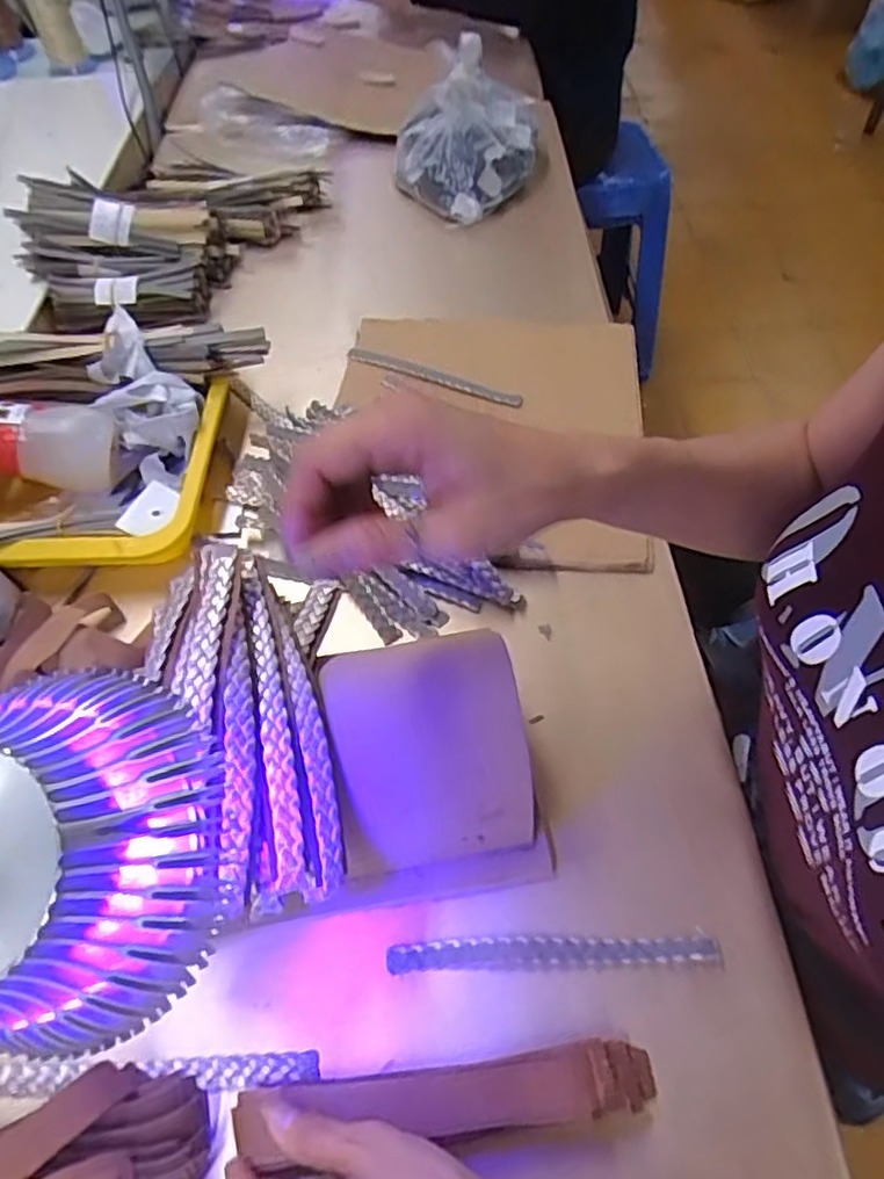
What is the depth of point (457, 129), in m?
0.723
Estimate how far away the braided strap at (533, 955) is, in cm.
38.0
